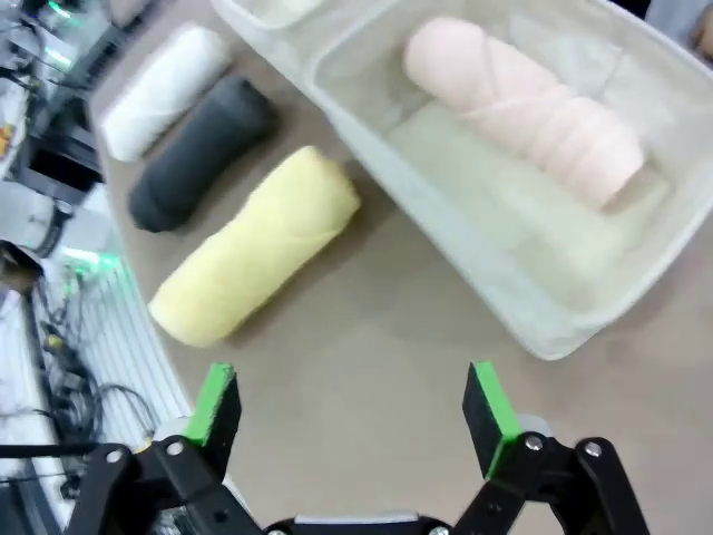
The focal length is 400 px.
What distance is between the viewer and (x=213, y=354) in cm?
41.0

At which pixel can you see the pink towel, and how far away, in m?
(536,110), 0.269 m

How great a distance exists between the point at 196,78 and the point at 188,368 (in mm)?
364

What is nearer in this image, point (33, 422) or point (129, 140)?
point (129, 140)

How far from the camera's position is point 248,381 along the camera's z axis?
38.7cm

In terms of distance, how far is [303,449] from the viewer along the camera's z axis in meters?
0.35

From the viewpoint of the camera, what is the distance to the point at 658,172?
0.917 feet

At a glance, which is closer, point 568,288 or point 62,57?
point 568,288

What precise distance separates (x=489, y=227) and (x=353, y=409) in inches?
7.73

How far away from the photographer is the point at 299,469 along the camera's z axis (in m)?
0.35

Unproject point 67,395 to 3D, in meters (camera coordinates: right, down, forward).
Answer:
(-0.639, 0.263, 0.701)

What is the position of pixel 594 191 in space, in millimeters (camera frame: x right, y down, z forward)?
(178, -63, 264)

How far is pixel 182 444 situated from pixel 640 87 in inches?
15.03

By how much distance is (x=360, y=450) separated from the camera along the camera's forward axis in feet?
1.08

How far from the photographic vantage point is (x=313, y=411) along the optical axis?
35.4 cm

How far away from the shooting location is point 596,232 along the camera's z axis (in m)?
0.30

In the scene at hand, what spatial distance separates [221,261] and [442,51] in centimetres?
26.0

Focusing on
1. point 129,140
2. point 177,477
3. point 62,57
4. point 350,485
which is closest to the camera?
point 177,477
